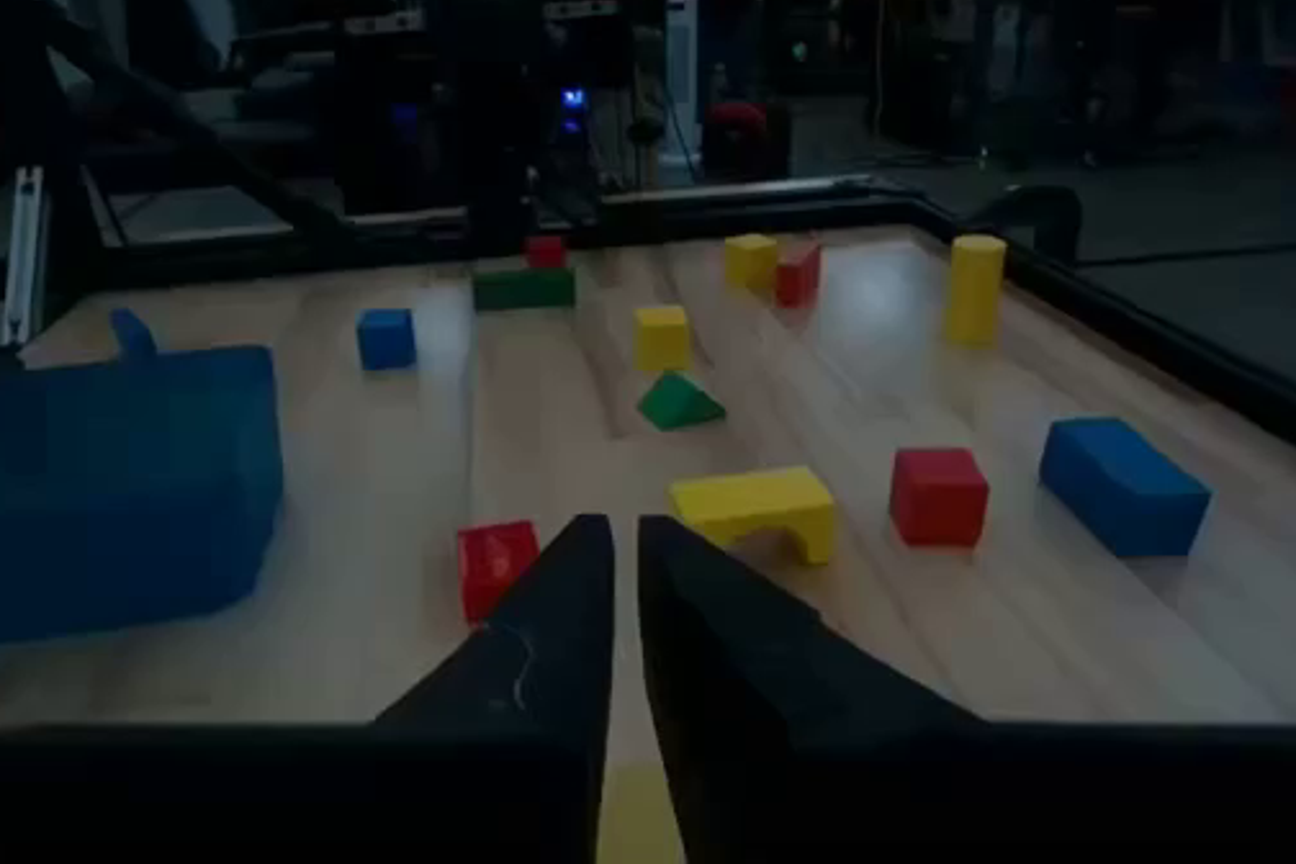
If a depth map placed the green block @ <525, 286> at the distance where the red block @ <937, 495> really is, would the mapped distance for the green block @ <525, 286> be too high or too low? too low
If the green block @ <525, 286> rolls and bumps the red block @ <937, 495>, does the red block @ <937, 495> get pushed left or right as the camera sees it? right
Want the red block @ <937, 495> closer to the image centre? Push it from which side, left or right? right
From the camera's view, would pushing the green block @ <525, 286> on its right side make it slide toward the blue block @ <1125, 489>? no
